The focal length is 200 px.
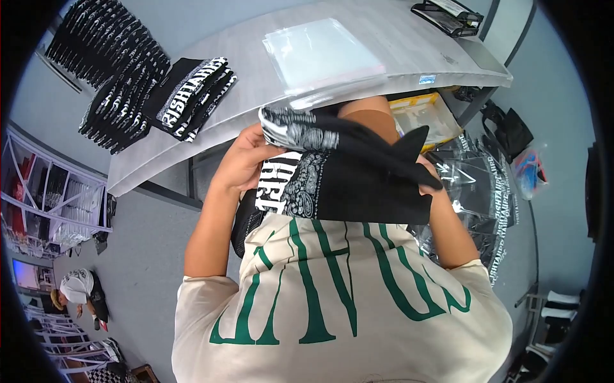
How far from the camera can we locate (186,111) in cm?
38.1

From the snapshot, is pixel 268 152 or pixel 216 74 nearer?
pixel 268 152

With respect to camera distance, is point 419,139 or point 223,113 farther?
point 223,113

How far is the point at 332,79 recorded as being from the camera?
41.4 centimetres

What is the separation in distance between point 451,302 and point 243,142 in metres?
0.364

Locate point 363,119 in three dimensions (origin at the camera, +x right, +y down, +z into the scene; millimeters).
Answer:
(169, -198, 492)

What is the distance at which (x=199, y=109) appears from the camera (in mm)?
416

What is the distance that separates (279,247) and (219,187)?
0.443 feet

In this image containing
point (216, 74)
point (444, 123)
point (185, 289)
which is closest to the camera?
point (185, 289)

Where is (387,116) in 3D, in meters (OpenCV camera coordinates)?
(0.240, -0.210, 0.483)

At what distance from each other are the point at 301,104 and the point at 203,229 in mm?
328

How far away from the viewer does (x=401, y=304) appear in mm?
173

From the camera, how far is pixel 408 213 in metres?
0.236

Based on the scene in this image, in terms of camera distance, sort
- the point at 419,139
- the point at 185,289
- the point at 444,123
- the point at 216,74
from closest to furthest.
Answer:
the point at 419,139, the point at 185,289, the point at 216,74, the point at 444,123

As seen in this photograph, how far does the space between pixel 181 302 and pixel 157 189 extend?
1.040 m

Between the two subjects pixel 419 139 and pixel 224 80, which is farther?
pixel 224 80

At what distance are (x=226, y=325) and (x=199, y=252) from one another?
0.182 m

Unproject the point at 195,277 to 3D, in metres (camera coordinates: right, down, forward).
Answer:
(-0.209, 0.170, 0.323)

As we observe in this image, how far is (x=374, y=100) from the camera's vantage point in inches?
18.52

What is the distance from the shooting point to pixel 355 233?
296mm

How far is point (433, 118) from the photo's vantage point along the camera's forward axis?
1.000 metres

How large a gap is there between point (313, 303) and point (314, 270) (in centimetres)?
6.0

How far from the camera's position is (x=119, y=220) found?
1135mm
